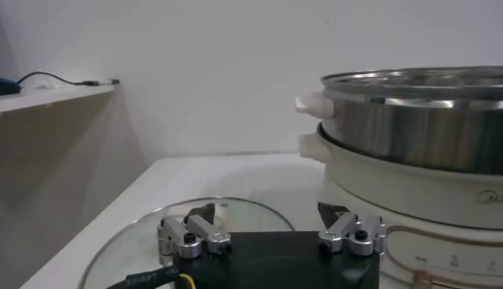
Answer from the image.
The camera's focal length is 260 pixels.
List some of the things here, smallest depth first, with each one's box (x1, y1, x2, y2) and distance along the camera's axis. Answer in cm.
1. stainless steel steamer pot: [319, 67, 503, 174]; 21.8 cm
2. white electric cooker: [296, 68, 503, 289]; 24.7 cm
3. glass pot lid: [79, 197, 294, 289]; 36.9 cm
4. dark blue object: [0, 78, 21, 96]; 48.8 cm

